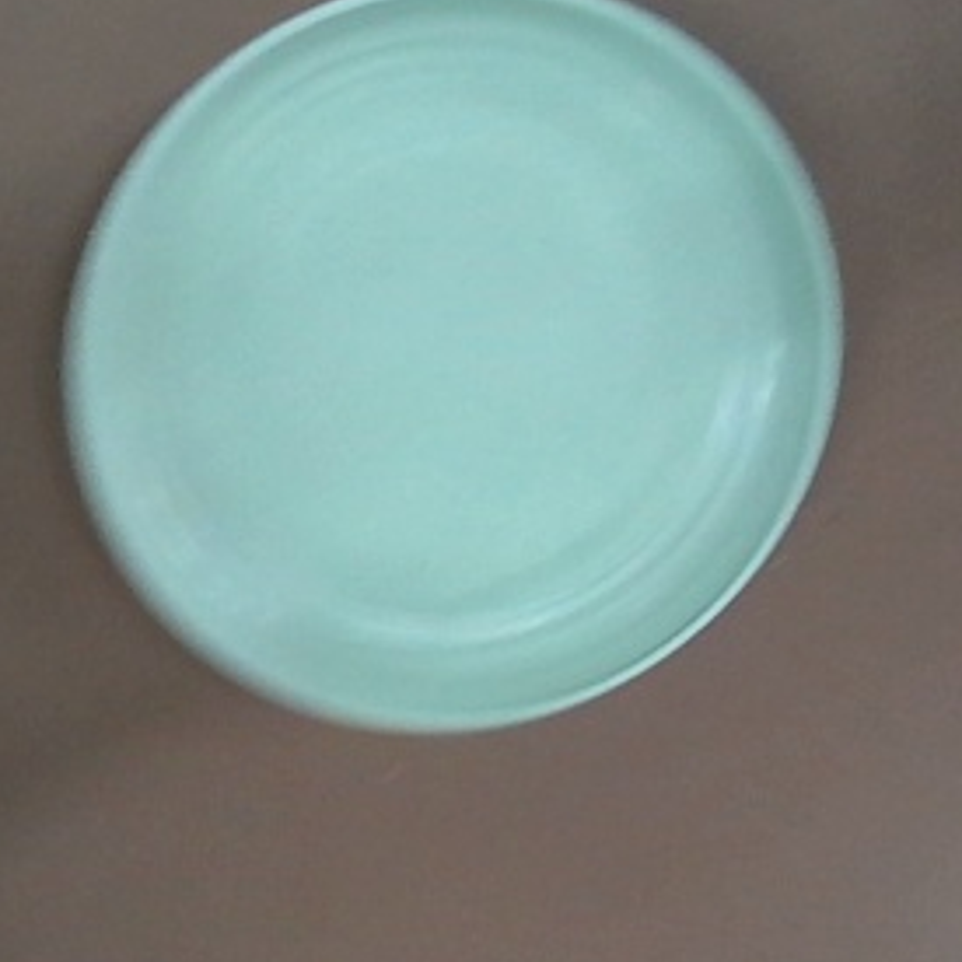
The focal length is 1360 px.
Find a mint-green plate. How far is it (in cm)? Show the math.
Pixel: (456, 323)
Opposite edges: (102, 528), (806, 176)
Size in pixels = √((806 − 102)² + (528 − 176)²) = 787 px
True size ≈ 20.5 cm
Depth = focal length × true size ÷ size in pixels = 1360 × 20.5 ÷ 787 = 35.4 cm
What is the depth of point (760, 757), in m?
0.441
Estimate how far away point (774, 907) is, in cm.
46.6
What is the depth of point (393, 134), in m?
0.341
